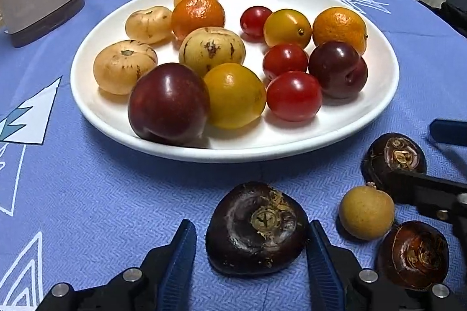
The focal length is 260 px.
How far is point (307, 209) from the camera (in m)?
0.133
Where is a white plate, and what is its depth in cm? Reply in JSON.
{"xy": [270, 137], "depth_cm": 14.9}
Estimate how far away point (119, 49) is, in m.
0.146
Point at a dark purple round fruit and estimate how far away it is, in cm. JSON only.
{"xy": [170, 105], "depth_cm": 10.2}
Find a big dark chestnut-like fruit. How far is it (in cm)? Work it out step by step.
Position in the image: (256, 233)
Endpoints: (207, 228), (306, 228)
Size in the image = 306 - 207 = 99 px
Physical size ≈ 4.4 cm
Distance = focal length * physical size / size in the image = 260 * 4.4 / 99 = 11.6 cm
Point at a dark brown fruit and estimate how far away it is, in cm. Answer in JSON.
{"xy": [414, 250], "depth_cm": 10.0}
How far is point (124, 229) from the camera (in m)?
0.123
